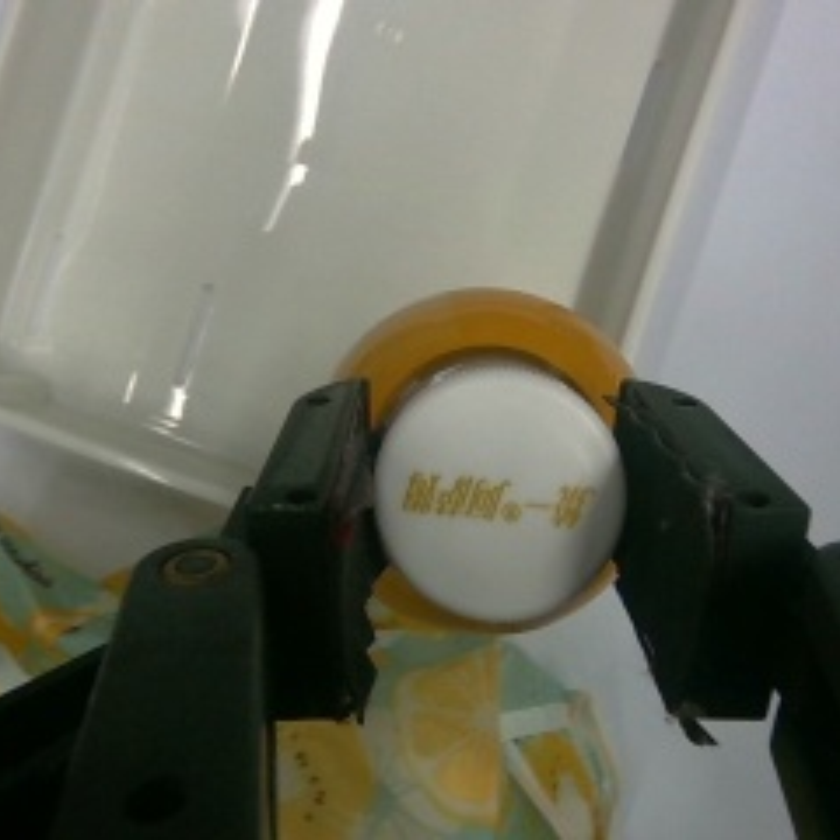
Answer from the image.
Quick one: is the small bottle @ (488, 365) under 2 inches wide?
yes

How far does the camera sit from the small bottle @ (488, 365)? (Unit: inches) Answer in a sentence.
The z-distance from the camera to the small bottle @ (488, 365) is 3.8 inches.

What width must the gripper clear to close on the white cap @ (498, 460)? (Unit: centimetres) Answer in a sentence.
The white cap @ (498, 460) measures 3.2 centimetres across.

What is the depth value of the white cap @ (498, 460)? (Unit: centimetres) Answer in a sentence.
Relative to the camera, the white cap @ (498, 460) sits at a depth of 9.5 centimetres.

